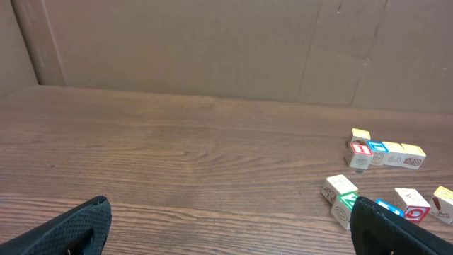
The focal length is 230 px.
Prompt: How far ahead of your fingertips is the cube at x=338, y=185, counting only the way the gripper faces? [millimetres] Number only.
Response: 174

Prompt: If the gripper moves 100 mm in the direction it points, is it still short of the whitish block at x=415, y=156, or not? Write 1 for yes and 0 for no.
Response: 1

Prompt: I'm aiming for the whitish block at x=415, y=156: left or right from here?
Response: right

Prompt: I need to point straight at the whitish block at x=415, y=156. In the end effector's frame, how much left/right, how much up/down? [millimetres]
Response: right: 319 and down: 140

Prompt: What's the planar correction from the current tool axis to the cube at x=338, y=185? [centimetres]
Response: right: 15.1 and down: 13.4

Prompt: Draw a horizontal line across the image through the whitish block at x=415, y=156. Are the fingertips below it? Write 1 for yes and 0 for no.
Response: 1

